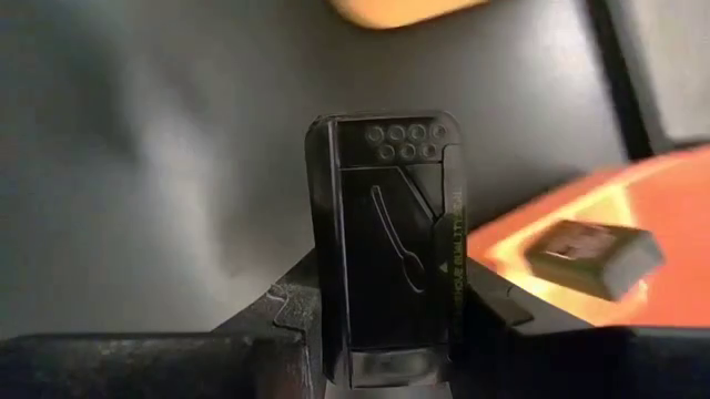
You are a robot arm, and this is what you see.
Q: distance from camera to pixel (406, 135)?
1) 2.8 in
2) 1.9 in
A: 1)
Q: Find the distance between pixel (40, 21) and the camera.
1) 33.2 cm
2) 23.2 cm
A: 2)
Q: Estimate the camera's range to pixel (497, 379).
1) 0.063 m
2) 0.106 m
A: 1)
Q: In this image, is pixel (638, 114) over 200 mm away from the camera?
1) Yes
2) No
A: 1)
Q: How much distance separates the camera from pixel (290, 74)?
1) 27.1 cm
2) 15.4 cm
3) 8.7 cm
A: 1)
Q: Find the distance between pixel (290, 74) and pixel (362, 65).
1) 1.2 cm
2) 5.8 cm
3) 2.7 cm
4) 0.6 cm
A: 2)
